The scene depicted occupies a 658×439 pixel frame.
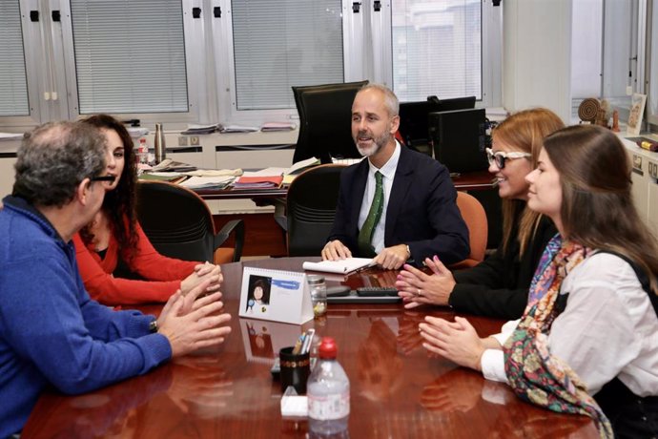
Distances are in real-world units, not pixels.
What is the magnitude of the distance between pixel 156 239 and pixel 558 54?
3.80 meters

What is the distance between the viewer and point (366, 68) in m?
7.09

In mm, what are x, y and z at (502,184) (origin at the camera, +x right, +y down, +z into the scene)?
(524, -105, 2514)

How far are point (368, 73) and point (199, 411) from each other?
18.7 ft

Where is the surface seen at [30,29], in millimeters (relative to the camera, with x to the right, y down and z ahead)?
(-2509, -1597, 6969)

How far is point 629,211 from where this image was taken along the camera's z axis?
1.85m

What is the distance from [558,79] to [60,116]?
4156 millimetres

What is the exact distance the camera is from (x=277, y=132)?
268 inches

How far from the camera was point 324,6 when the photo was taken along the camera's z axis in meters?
6.99

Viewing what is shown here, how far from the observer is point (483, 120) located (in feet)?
15.8

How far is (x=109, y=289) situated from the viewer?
2.62m

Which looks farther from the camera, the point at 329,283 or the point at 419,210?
the point at 419,210

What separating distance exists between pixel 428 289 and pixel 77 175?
1.03 metres

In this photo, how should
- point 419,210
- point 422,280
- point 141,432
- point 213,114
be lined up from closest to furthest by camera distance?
point 141,432, point 422,280, point 419,210, point 213,114

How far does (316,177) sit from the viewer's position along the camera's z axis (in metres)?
4.13

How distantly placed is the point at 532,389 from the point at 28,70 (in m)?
6.34

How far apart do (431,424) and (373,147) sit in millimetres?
2026

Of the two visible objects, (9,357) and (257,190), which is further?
(257,190)

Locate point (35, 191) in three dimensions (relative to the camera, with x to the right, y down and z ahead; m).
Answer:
(-0.65, -0.06, 1.84)

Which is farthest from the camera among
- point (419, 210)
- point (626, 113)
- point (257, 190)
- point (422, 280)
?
point (626, 113)

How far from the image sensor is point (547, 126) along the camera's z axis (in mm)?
2453

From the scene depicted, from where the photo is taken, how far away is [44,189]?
184 cm

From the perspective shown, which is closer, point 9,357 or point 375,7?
point 9,357
